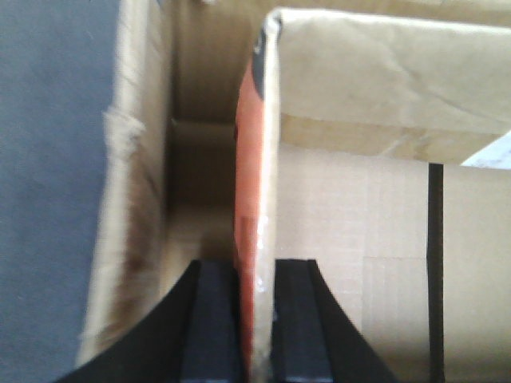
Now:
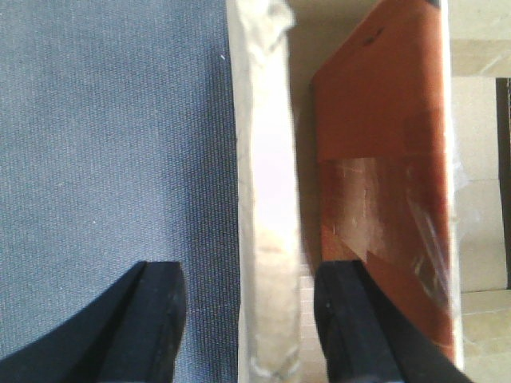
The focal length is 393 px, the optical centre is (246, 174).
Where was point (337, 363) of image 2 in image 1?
on the gripper
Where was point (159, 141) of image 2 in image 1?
[90, 233]
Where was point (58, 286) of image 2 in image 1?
out of view
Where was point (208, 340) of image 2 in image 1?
out of view
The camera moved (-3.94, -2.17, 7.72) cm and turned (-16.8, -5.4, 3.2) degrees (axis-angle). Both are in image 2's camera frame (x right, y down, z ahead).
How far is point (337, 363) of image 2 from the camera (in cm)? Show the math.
In image 1: it moves with the camera, so can't triangulate
Estimated depth ≈ 8.1 cm
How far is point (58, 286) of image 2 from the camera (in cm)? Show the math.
In image 1: out of view, so can't triangulate
Estimated depth ≈ 26.5 cm
